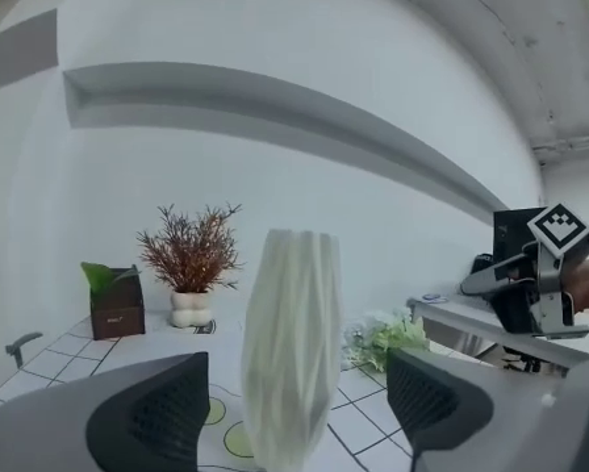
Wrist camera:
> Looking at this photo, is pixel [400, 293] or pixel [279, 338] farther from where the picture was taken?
pixel [400, 293]
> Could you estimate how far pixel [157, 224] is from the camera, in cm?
57.5 centimeters
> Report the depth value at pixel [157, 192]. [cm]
57.9 centimeters
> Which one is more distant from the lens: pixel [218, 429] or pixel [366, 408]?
pixel [366, 408]
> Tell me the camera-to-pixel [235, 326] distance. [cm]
43.3 centimeters
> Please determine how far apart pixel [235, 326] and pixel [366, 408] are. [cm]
33.7 centimeters
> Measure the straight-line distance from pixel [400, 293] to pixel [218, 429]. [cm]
95.8 centimeters
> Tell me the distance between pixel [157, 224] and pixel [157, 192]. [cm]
10.2 centimeters
